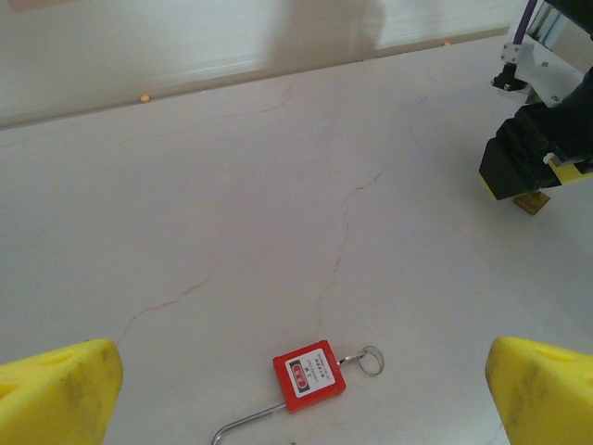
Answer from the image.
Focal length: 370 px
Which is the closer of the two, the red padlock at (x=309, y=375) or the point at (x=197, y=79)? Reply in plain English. I'd say the red padlock at (x=309, y=375).
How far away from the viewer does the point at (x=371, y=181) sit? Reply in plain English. The camera is 41.2 cm from the point at (x=371, y=181).
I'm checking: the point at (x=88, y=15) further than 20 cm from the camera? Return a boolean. True
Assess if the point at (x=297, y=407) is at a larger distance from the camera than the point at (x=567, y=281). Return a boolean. False
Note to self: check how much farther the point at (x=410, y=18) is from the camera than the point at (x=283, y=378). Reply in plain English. By about 29.5 cm.
